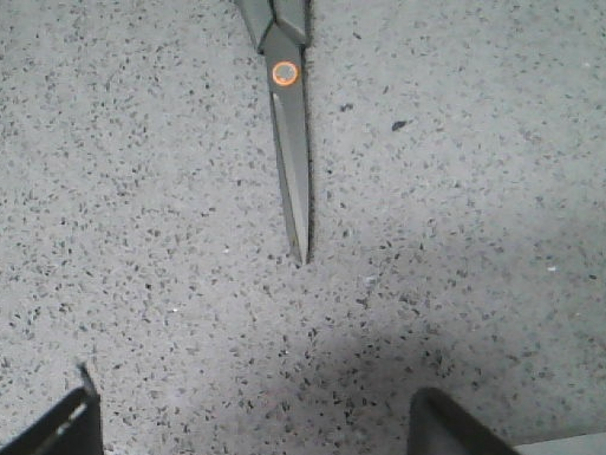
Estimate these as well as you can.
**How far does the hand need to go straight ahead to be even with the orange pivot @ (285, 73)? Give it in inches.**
6.3 in

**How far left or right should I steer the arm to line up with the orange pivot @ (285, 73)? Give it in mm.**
right by 12 mm

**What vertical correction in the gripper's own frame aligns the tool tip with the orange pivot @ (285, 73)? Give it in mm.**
up by 63 mm

